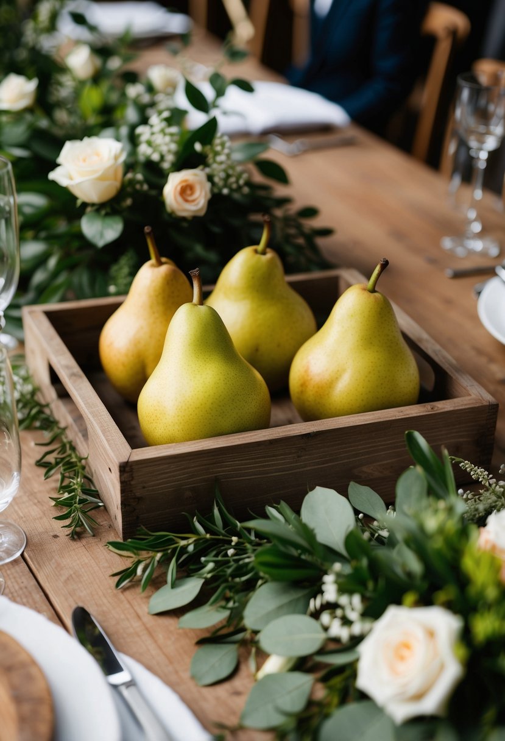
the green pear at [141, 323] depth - 91.3 cm.
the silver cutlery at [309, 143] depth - 156.4 cm.
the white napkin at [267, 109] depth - 158.7 cm.
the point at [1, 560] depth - 80.6 cm.
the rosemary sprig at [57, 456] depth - 90.9 cm.
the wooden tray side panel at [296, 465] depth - 83.3 cm.
